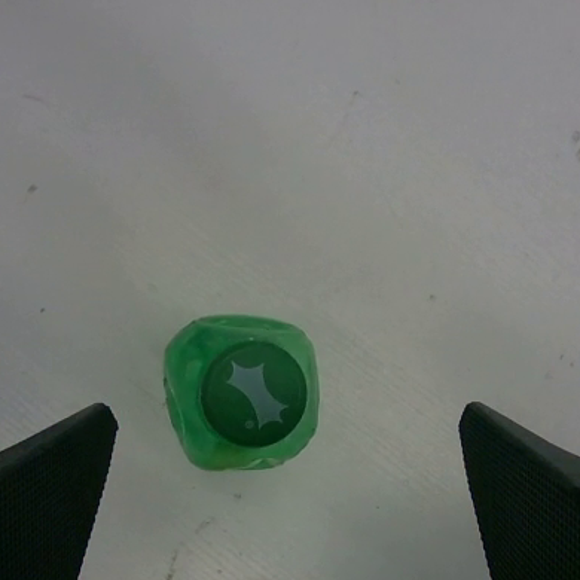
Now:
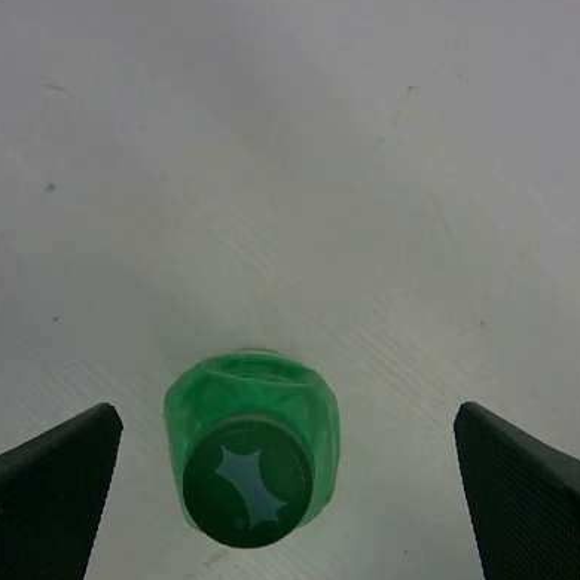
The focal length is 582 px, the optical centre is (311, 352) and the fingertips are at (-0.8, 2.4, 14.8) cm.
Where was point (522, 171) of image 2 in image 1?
[457, 163]
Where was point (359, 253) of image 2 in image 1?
[318, 240]
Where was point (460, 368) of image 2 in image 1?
[414, 337]
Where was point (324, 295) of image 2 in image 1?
[289, 277]
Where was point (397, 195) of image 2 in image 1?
[350, 188]
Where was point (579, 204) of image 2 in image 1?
[507, 190]
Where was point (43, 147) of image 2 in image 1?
[20, 157]
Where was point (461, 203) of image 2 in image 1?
[406, 193]
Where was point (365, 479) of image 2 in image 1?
[338, 444]
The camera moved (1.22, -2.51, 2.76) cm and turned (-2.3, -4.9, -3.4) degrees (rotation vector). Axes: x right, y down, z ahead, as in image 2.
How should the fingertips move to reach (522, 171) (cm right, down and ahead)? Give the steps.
Match in image 1: (457, 163)
Lens distortion: small
Corrected for the turn = (457, 163) rotated by (2.3, 4.9, 3.4) degrees = (526, 142)
Parallax in y = 142 - 171 = -29 px
Pixels from centre = 142 - 352 = -210 px
Depth = (focal length * move down - pixels from centre * move ahead) / parallax = (582 * (-2.51) - (-210) * 2.76) / (-29) = (-1460.82 - (-579.6)) / (-29) = -881.22 / (-29) = 30.4 cm
Right of the camera = (x - centre x) * depth / focal length = (522 - 311) * 30.4 / 582 = 11.0 cm
Down from the camera = (y - centre y) * depth / focal length = (171 - 352) * 30.4 / 582 = -9.5 cm
From the fingertips = (right, down, depth) - fingertips = (11.0, -9.5, 30.4) - (-0.8, 2.4, 14.8) = (11.8, -11.9, 15.6) cm
Between the fingers? no
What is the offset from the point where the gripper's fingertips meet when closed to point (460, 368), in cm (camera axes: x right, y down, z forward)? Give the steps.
Match in image 1: (414, 337)
Lens distortion: small
Corrected for the turn = (414, 337) rotated by (2.3, 4.9, 3.4) degrees = (468, 321)
Parallax in y = 321 - 368 = -47 px
Pixels from centre = 321 - 352 = -31 px
Depth = (focal length * move down - pixels from centre * move ahead) / parallax = (582 * (-2.51) - (-31) * 2.76) / (-47) = (-1460.82 - (-85.56)) / (-47) = -1375.26 / (-47) = 29.3 cm
Right of the camera = (x - centre x) * depth / focal length = (460 - 311) * 29.3 / 582 = 7.5 cm
Down from the camera = (y - centre y) * depth / focal length = (368 - 352) * 29.3 / 582 = 0.8 cm
From the fingertips = (right, down, depth) - fingertips = (7.5, 0.8, 29.3) - (-0.8, 2.4, 14.8) = (8.3, -1.6, 14.5) cm
Between the fingers? no
